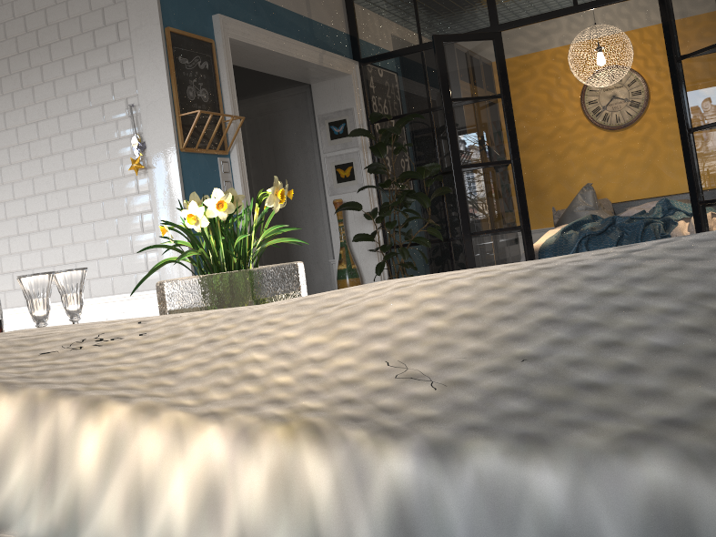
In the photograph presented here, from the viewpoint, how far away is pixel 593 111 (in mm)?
8931

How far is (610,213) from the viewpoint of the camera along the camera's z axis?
8.18m

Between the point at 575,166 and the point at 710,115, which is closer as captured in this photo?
the point at 710,115

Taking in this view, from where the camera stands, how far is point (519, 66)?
9.28 metres

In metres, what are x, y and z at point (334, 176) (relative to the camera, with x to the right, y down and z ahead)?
(-0.22, -0.84, 7.28)

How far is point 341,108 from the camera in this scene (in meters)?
7.21

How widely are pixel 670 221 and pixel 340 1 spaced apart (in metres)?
3.50

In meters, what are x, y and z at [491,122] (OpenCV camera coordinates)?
(1.11, -1.21, 6.63)

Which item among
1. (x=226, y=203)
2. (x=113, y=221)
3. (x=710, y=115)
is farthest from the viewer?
(x=710, y=115)

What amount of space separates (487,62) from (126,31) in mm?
3088

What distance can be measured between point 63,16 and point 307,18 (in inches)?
83.9

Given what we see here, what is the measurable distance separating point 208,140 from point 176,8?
847 millimetres

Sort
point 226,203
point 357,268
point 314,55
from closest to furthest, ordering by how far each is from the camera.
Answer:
1. point 226,203
2. point 314,55
3. point 357,268

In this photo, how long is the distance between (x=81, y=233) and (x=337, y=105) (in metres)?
2.91

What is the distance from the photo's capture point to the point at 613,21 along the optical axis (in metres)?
8.79

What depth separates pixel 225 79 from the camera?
5269 millimetres

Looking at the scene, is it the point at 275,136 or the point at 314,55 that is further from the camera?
the point at 275,136

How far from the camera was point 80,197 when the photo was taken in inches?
201

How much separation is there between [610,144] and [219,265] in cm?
811

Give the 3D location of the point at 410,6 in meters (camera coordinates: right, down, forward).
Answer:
(0.47, -2.32, 7.00)

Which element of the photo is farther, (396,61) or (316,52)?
(396,61)

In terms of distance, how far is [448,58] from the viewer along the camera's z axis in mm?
6509

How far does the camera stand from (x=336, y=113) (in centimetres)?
722
